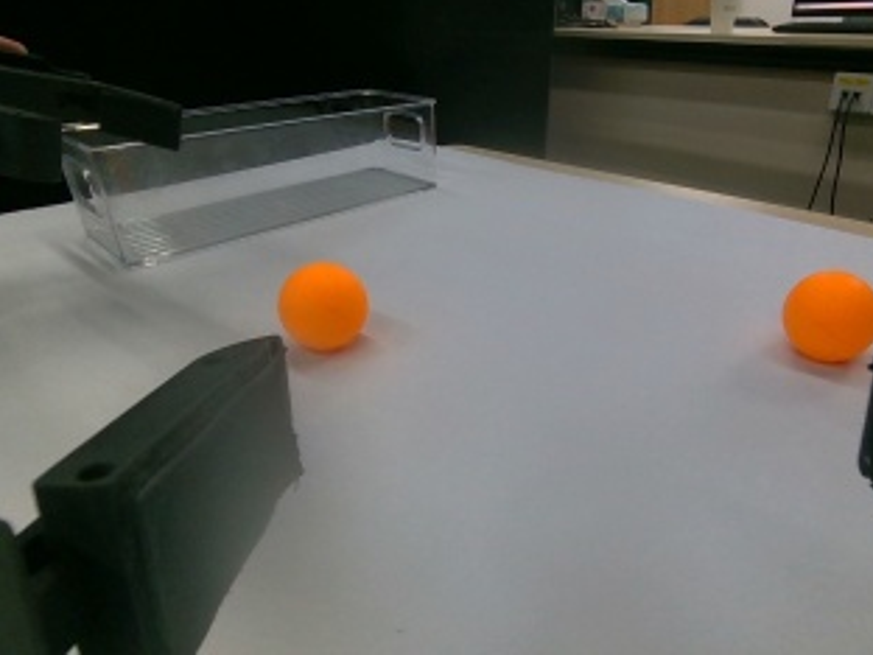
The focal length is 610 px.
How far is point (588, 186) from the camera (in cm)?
52.1
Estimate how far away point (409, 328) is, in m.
0.306
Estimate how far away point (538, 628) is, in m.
0.159
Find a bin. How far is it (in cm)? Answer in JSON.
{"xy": [242, 174], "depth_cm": 39.7}
